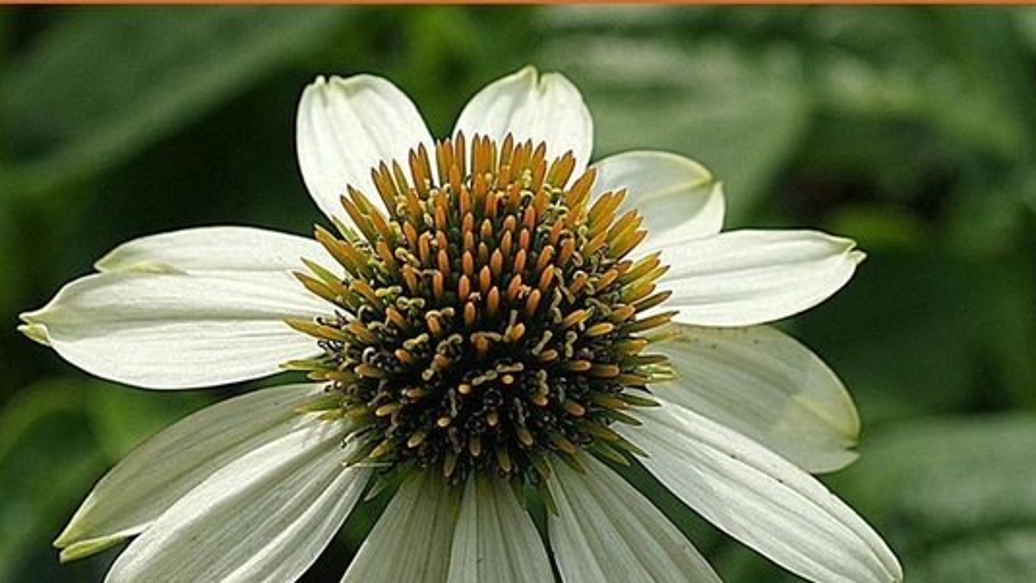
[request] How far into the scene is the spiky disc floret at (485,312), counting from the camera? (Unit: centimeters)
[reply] The depth is 24.0cm.
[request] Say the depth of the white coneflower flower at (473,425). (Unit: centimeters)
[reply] About 23.6cm.
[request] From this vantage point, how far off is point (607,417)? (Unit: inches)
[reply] Roughly 9.5in.
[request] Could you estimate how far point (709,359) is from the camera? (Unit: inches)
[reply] About 9.9in from the camera.
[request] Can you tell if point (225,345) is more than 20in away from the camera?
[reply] Nope
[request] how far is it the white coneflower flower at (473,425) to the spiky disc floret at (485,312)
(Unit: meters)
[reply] Looks like 0.011m.
